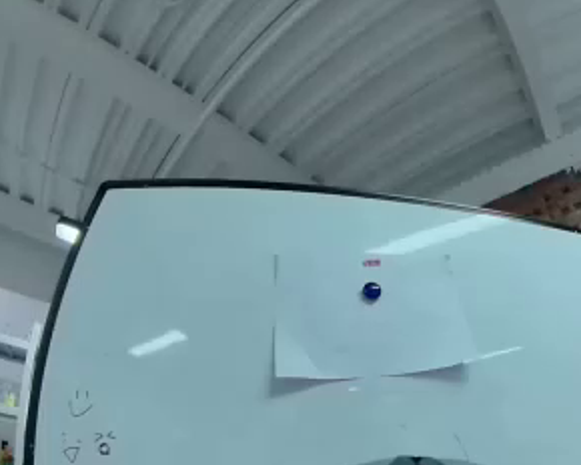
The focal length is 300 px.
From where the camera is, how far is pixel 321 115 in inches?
69.68

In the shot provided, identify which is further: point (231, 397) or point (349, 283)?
point (349, 283)

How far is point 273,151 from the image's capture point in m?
1.997

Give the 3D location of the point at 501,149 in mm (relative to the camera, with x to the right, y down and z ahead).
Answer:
(1319, -631, 1689)

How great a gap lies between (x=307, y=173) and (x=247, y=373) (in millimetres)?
1846

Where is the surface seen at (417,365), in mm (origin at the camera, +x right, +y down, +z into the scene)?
(167, 183, 363)

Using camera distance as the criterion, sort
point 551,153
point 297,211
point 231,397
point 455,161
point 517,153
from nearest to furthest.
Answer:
point 231,397, point 297,211, point 551,153, point 517,153, point 455,161

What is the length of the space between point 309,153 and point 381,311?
5.535 ft

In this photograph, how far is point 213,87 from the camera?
5.554ft

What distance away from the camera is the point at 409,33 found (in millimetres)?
1330

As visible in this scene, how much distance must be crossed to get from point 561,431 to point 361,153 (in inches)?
73.05

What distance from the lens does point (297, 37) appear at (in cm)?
144.8

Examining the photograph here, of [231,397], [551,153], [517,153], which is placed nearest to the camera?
[231,397]

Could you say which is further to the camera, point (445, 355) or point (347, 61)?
point (347, 61)

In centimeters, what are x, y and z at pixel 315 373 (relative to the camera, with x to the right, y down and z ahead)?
(2.4, 17.8, 36.5)

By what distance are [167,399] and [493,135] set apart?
81.76 inches

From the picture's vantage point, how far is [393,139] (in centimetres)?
181.3

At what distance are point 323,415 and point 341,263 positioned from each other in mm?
230

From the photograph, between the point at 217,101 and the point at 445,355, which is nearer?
the point at 445,355

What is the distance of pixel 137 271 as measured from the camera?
470 millimetres

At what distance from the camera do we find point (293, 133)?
1.886 meters

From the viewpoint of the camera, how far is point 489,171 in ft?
5.202

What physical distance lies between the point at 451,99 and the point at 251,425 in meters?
1.822
